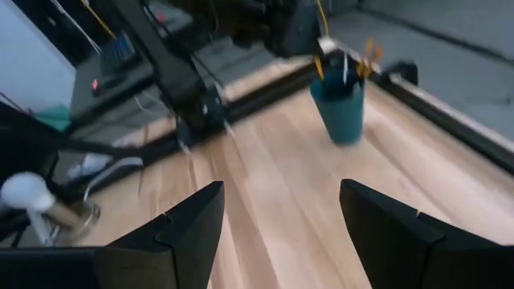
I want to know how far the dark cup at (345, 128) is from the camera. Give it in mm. around 413 mm
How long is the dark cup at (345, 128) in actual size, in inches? around 4.6 in
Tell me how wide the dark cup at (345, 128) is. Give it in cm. around 6.6 cm
